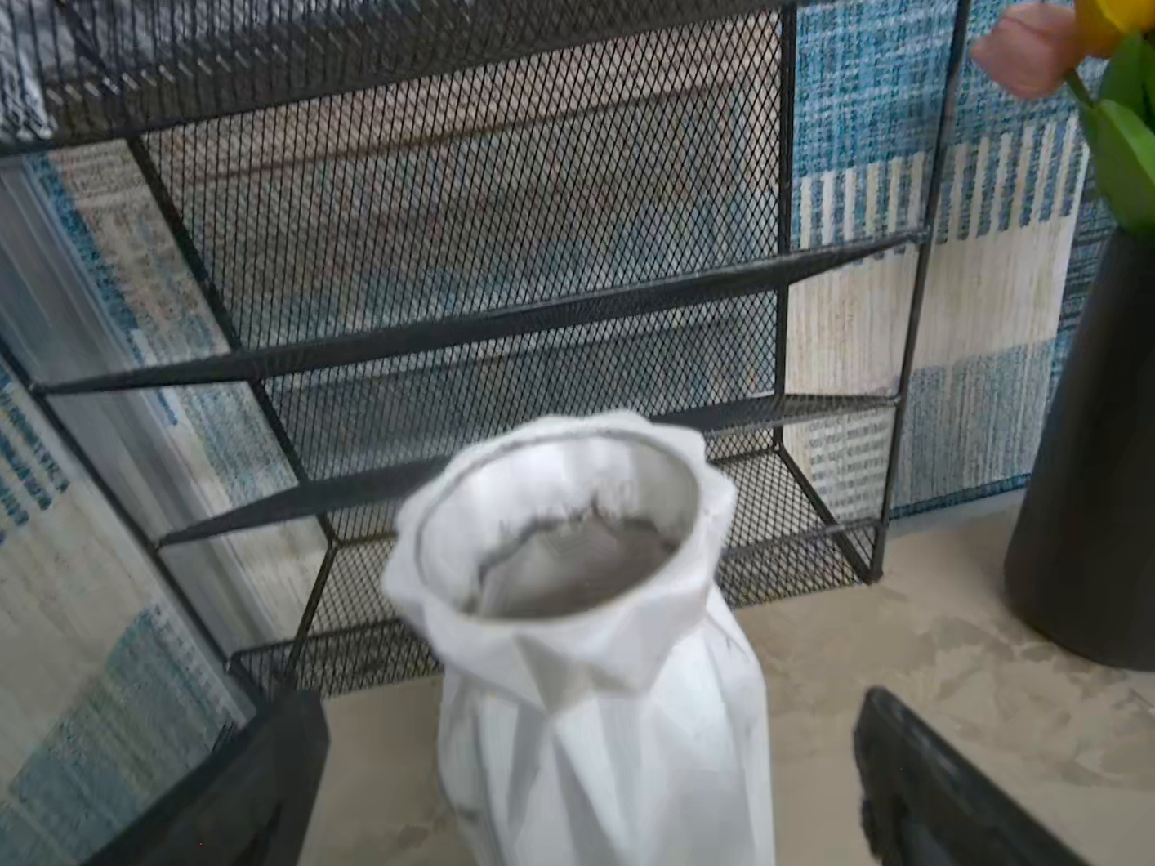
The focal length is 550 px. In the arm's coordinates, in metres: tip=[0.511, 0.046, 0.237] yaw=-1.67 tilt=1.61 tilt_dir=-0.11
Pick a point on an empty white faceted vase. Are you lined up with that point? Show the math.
Empty white faceted vase: at (595, 778)
Spot straight below the gripper: (579, 723)
Error right in the image ≈ 0.001 m
Error up in the image ≈ -0.003 m
Image right, in the arm's axes = (cos(yaw), sin(yaw)) = (cos(-1.67), sin(-1.67)) = (-0.099, -0.995)
Image up, in the arm's axes = (-sin(yaw), cos(yaw)) = (0.995, -0.099)
Move = error right · image right + error up · image up = 0.001 · (-0.099, -0.995) + (-0.003) · (0.995, -0.099) = (-0.003, -0.001) m
New position = tip + move = (0.511, 0.046) + (-0.003, -0.001) = (0.508, 0.045) m
Length of the move = √((-0.003)² + (-0.001)²) = 0.003 m
Lined up (within 0.02 m)? 0.003 < 0.02, so yes
